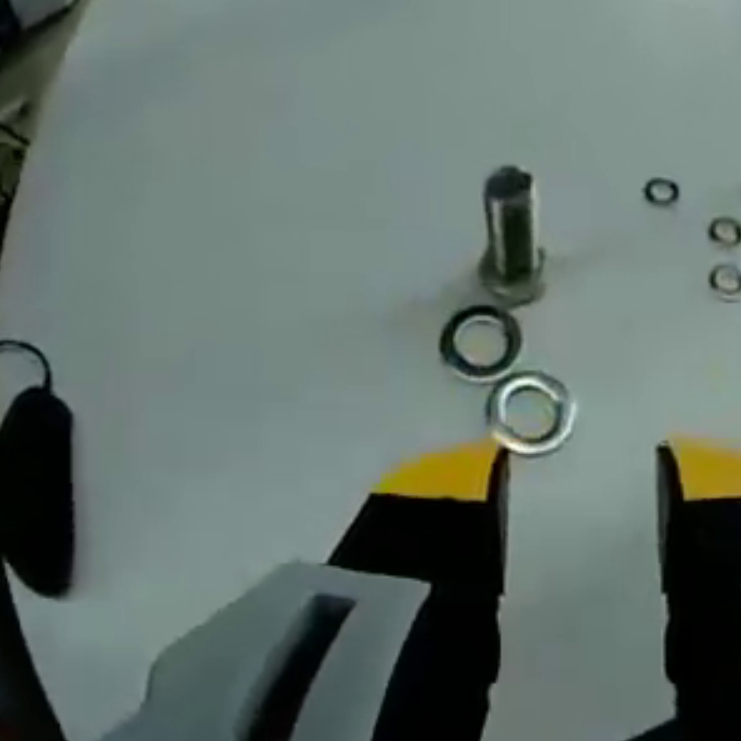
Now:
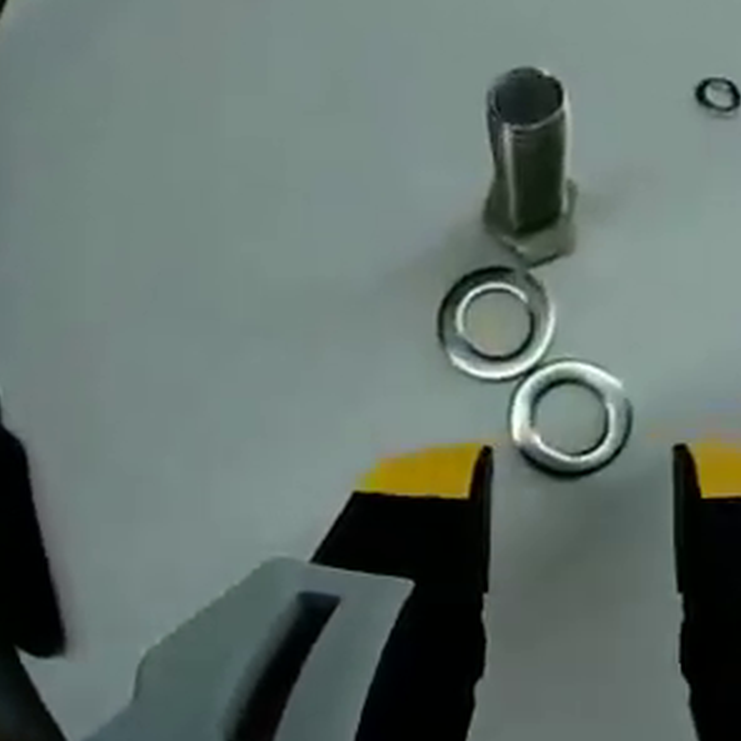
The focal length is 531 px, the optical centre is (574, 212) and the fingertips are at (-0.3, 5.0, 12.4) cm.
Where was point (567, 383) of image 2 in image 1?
[531, 388]
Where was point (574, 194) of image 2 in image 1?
[543, 257]
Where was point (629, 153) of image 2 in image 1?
[590, 230]
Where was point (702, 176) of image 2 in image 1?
[644, 250]
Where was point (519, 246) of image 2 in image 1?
[503, 291]
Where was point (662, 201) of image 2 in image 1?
[610, 266]
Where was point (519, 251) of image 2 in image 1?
[502, 295]
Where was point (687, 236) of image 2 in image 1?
[627, 292]
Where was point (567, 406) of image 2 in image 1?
[530, 405]
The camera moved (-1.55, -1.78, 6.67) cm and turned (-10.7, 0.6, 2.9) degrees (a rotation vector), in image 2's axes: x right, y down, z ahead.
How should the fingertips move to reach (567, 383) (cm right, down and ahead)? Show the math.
Match in image 1: (531, 388)
Lens distortion: small
With the camera's turn undone = (531, 388) rotated by (10.7, -0.6, -2.9) degrees = (533, 285)
Shift in y = 285 - 383 = -98 px
Pixels from centre = 285 - 212 = 73 px
Depth = (focal length × move down - pixels from centre × move ahead) / shift = (531 × (-1.78) - 73 × 6.67) / (-98) = (-945.18 - 486.91) / (-98) = -1432.09 / (-98) = 14.6 cm
Right of the camera ≈ -0.2 cm
Down from the camera ≈ 4.9 cm
Offset = (right, down, depth) - fingertips = (-0.2, 4.9, 14.6) - (-0.3, 5.0, 12.4) = (0.1, -0.1, 2.2) cm
Between the fingers? no
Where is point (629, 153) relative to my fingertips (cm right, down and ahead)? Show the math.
Match in image 1: (590, 230)
Lens distortion: small
With the camera's turn undone = (590, 230) rotated by (10.7, -0.6, -2.9) degrees = (583, 130)
Shift in x = 583 - 629 = -46 px
Pixels from centre = 583 - 574 = 9 px
Depth = (focal length × move right - pixels from centre × move ahead) / shift = (531 × (-1.55) - 9 × 6.67) / (-46) = (-823.05 - 60.03) / (-46) = -883.08 / (-46) = 19.2 cm
Right of the camera = (x - centre x) × depth / focal length = (629 - 574) × 19.2 / 531 = 2.0 cm
Down from the camera = (y - centre y) × depth / focal length = (153 - 212) × 19.2 / 531 = -2.1 cm
Offset = (right, down, depth) - fingertips = (2.0, -2.1, 19.2) - (-0.3, 5.0, 12.4) = (2.3, -7.1, 6.8) cm
Between the fingers? no
